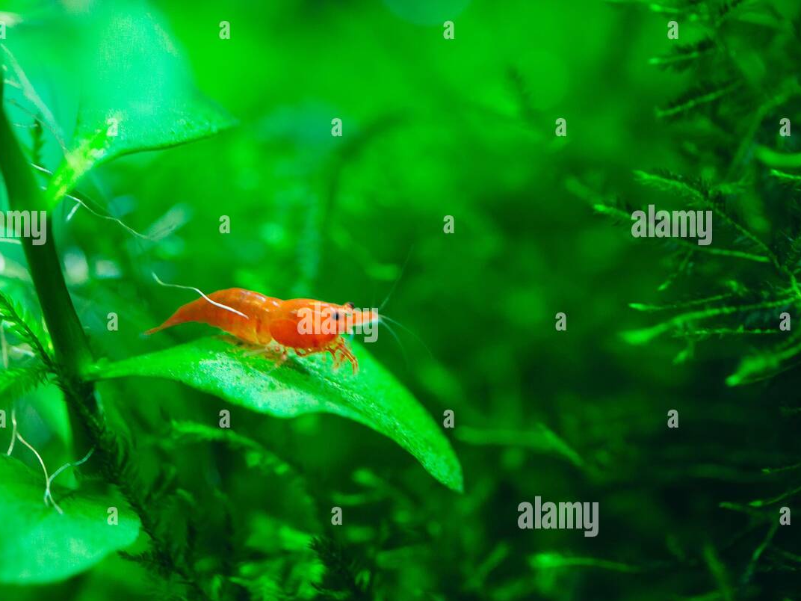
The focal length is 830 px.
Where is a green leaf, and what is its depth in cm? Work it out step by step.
Position in the image: (301, 393)
Endpoints: (94, 367), (458, 460)
Span in the image = √((458 - 94)² + (460 - 367)²) = 376 px
True span ≈ 3.4 cm
Depth = focal length × true span / span in the image = 830 × 3.4 / 376 = 7.5 cm
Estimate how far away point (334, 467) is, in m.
0.111
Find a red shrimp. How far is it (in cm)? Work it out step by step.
Position in the image: (278, 323)
Endpoints: (147, 330), (376, 321)
Span in the image = √((376 - 147)² + (330 - 321)²) = 229 px
True span ≈ 2.3 cm
Depth = focal length × true span / span in the image = 830 × 2.3 / 229 = 8.3 cm
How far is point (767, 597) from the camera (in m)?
0.094
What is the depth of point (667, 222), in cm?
8.9
